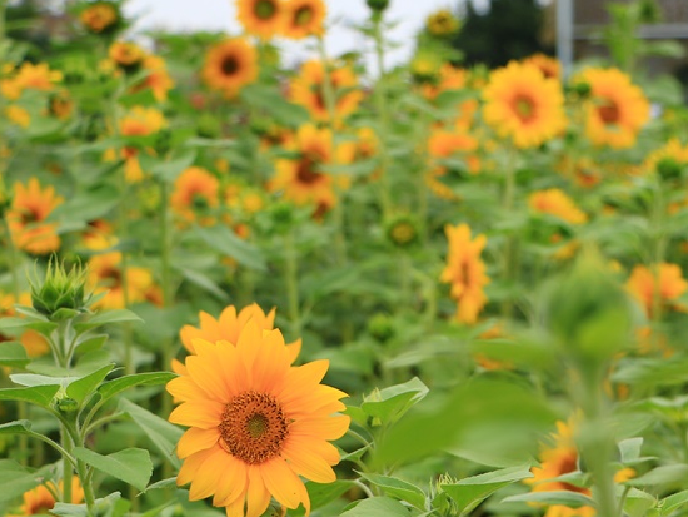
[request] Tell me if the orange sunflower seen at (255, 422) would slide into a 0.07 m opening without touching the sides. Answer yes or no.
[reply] No
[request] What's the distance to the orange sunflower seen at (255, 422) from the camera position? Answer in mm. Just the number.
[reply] 1206
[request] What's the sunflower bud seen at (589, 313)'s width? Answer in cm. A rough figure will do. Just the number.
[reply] 4
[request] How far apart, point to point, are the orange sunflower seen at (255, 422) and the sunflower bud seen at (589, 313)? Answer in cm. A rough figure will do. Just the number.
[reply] 43
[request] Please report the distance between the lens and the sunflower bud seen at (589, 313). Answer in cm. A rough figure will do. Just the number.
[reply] 83
